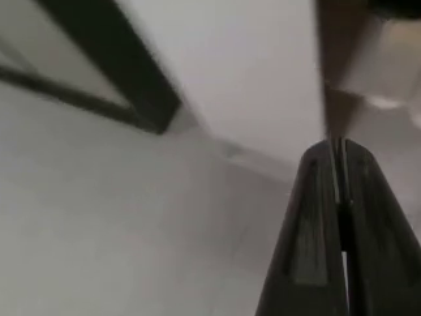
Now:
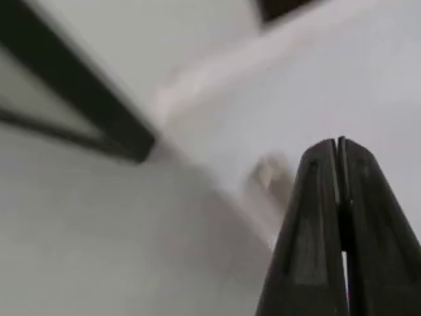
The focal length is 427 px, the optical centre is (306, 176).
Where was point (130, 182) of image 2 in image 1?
[148, 150]
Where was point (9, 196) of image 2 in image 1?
[30, 158]
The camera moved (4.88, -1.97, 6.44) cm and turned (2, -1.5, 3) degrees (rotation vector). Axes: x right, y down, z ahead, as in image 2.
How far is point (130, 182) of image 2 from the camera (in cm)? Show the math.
In image 1: (148, 150)
Lens distortion: small
With the camera's turn undone = (148, 150) rotated by (-2, 1.5, -3) degrees = (160, 173)
Parallax in x = 160 - 130 = 30 px
Pixels from centre = 160 - 306 = -146 px
Depth = (focal length * move right - pixels from centre * move ahead) / parallax = (427 * 4.88 - (-146) * 6.44) / 30 = (2083.76 - (-940.24)) / 30 = 3024 / 30 = 100.8 cm
